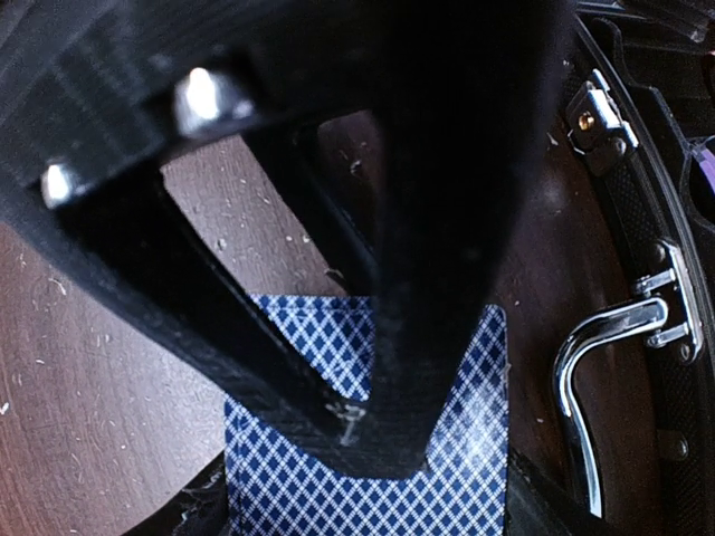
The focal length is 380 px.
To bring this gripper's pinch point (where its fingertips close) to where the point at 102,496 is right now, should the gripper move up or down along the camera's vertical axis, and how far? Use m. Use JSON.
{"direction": "down", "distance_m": 0.023}

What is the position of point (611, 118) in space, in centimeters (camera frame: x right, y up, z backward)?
(6.9, 4.0, -8.4)

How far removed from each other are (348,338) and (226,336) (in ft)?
0.124

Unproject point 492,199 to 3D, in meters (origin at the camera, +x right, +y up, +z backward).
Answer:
(0.010, 0.005, -0.028)

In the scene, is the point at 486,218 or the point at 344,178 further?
the point at 344,178

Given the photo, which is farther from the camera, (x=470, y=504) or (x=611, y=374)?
(x=611, y=374)

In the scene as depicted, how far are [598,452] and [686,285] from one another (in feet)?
0.172

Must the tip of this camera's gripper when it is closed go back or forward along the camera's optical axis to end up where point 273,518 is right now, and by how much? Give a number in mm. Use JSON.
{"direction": "back", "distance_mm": 21}

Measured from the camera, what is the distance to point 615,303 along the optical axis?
104 millimetres

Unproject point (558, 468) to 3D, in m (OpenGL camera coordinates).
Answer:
(0.059, -0.061, -0.093)

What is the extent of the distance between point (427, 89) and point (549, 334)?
10.0cm

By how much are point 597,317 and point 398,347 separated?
0.073 m

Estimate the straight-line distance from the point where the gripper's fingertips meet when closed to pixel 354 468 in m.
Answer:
0.027

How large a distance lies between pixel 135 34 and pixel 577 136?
0.118 m

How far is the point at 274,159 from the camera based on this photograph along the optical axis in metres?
0.085

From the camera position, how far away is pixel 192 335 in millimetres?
45

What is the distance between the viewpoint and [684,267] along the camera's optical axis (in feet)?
0.246

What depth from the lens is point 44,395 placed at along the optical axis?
98 mm

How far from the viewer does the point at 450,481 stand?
0.074 m

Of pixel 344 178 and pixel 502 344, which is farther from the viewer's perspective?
pixel 344 178

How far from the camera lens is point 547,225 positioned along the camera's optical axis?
11.0cm

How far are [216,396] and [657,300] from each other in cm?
12.4

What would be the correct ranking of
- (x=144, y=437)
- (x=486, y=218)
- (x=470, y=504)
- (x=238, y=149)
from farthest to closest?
(x=238, y=149), (x=144, y=437), (x=470, y=504), (x=486, y=218)

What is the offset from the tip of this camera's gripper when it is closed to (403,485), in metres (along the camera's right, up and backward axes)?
(0.007, 0.006, 0.018)

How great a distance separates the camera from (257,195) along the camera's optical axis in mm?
113

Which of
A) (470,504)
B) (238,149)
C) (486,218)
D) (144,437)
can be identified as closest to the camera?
(486,218)

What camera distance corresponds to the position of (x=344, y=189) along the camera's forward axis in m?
0.113
